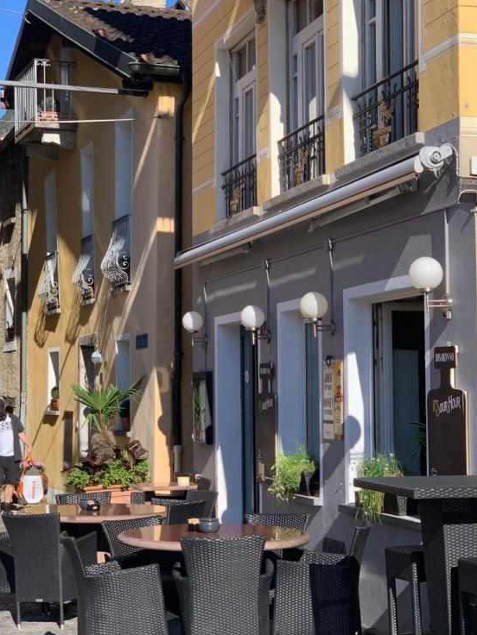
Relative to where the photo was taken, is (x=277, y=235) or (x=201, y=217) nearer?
(x=277, y=235)

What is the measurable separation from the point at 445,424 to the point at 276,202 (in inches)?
148

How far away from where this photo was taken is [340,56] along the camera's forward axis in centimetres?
997

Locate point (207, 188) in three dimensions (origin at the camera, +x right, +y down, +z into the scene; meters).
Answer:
(-0.35, -1.46, 13.57)

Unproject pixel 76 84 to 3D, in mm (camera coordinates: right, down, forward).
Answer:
(-2699, -3879, 19951)

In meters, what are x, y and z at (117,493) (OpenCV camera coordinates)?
(-1.41, 2.05, 13.96)

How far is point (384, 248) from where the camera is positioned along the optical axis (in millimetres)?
9155

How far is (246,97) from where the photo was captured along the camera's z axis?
42.7 ft

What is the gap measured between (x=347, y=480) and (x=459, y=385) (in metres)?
1.99

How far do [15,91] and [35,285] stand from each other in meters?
3.74

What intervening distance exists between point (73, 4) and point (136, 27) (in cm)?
184

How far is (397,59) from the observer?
945 centimetres

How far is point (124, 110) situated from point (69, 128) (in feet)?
8.93

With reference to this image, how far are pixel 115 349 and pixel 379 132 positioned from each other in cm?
868

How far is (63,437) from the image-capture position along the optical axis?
20.3m

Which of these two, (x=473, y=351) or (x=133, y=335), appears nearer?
(x=473, y=351)

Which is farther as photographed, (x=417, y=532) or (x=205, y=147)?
(x=205, y=147)

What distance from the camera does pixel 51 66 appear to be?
810 inches

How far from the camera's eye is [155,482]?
588 inches

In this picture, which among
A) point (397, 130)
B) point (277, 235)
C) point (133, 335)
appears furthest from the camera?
point (133, 335)

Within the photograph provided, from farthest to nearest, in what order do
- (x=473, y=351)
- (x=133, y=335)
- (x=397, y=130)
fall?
(x=133, y=335) → (x=397, y=130) → (x=473, y=351)

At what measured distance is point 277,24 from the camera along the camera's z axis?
38.5ft

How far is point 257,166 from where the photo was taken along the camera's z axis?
11979 mm
